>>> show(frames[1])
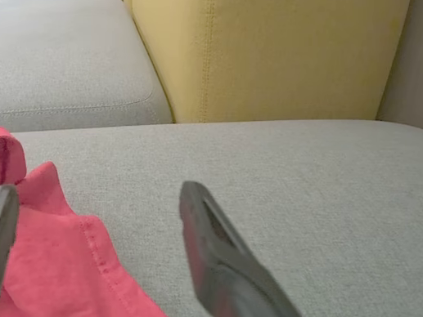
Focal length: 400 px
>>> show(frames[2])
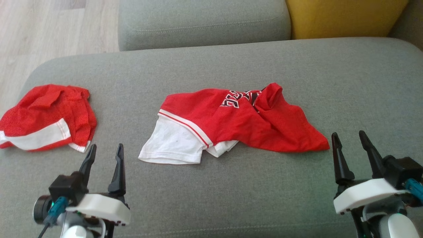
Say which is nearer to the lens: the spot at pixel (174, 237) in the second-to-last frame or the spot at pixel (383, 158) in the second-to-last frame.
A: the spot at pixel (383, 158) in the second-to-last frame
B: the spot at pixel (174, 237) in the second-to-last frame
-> B: the spot at pixel (174, 237) in the second-to-last frame
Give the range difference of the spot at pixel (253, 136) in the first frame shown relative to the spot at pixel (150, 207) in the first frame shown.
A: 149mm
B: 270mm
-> A: 149mm
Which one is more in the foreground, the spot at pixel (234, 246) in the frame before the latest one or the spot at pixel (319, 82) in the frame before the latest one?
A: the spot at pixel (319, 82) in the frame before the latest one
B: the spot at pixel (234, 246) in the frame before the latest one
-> B: the spot at pixel (234, 246) in the frame before the latest one
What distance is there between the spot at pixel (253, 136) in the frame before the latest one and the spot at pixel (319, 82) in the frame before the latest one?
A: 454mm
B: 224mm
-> B: 224mm
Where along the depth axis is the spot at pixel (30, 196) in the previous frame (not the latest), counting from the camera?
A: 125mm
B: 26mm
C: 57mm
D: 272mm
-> D: 272mm
